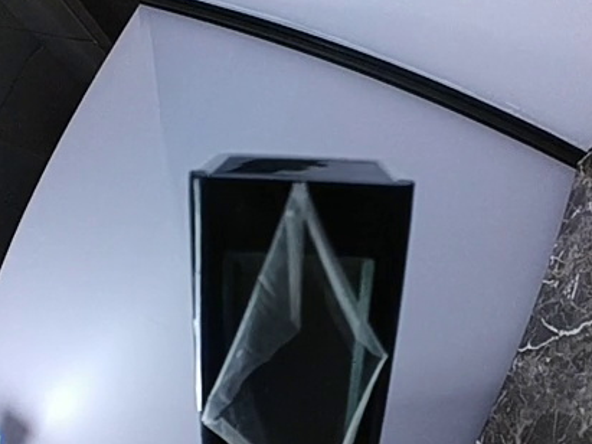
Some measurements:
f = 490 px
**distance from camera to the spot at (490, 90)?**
79.0 centimeters

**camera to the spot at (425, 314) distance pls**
79.0 centimeters

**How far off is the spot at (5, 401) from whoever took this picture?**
80.9 centimeters

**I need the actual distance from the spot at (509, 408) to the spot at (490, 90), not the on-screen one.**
52.1 centimeters

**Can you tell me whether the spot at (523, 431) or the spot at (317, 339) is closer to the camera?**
the spot at (317, 339)

